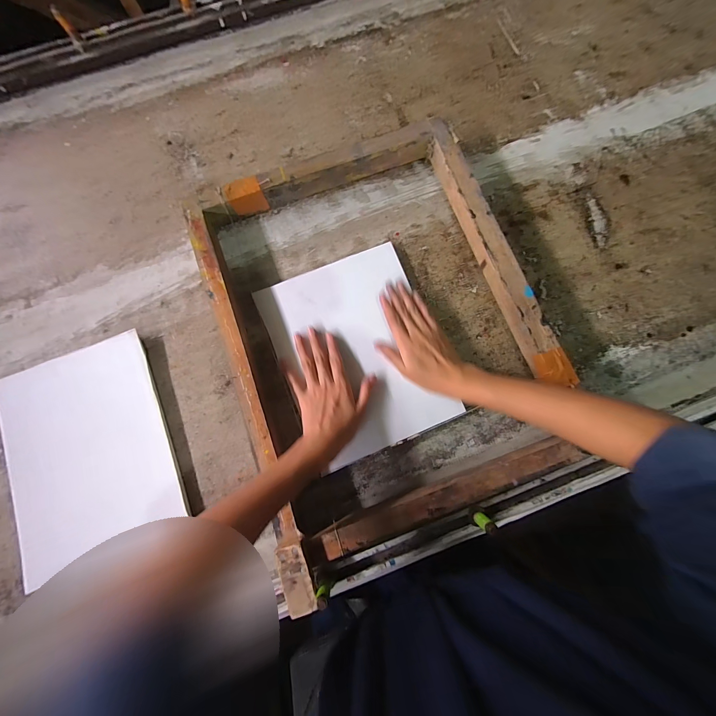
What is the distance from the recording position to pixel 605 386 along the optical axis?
0.437 metres

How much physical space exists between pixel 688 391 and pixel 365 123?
0.631 m

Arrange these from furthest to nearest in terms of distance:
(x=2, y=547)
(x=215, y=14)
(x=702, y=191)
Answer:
(x=215, y=14) → (x=702, y=191) → (x=2, y=547)

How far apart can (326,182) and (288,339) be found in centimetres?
24.5

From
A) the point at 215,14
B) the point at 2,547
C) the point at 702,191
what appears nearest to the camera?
the point at 2,547

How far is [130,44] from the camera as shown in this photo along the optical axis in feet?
1.745

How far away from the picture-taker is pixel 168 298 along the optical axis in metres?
0.465

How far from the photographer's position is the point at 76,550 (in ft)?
1.369

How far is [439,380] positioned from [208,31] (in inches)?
28.19

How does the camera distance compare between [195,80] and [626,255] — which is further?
[195,80]

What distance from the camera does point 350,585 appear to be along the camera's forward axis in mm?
355

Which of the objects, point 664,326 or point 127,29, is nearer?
point 664,326

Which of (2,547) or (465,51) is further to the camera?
(465,51)

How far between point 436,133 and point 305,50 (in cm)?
30.9

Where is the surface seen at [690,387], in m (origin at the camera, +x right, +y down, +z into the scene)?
(0.466, 0.042, 0.438)

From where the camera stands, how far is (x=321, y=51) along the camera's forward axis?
21.46 inches

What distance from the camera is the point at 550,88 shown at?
0.527 metres

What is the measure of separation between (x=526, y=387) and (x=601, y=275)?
10.23 inches

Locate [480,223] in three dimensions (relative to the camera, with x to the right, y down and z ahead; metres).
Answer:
(0.166, -0.182, 0.424)

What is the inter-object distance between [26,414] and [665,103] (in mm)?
1079

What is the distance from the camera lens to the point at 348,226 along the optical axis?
19.02 inches

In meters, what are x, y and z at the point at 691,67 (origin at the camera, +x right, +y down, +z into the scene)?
(0.565, -0.492, 0.530)

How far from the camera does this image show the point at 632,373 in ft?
1.426
